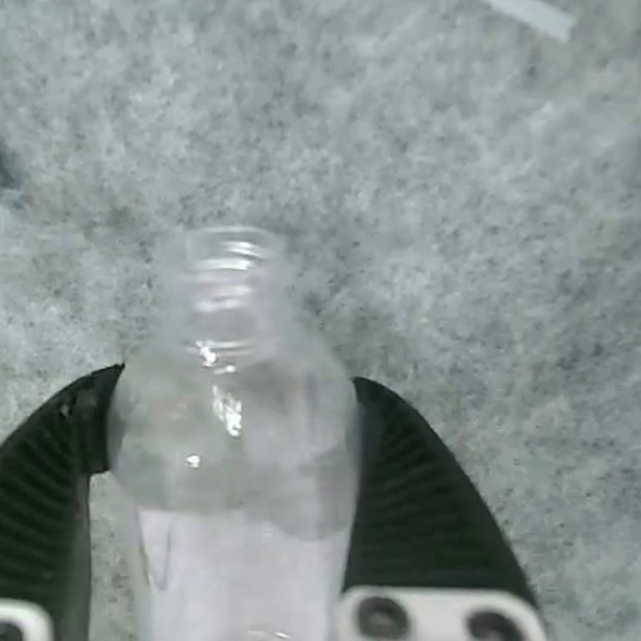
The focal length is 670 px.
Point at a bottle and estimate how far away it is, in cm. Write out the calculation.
Position in the image: (236, 410)
Opposite edges: (108, 433), (358, 433)
Span in pixels = 358 - 108 = 250 px
Real span ~ 4.4 cm
Depth = focal length * real span / span in pixels = 670 * 4.4 / 250 = 11.8 cm
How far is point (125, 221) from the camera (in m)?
0.122
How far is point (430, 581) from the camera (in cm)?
8.5
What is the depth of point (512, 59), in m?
0.104
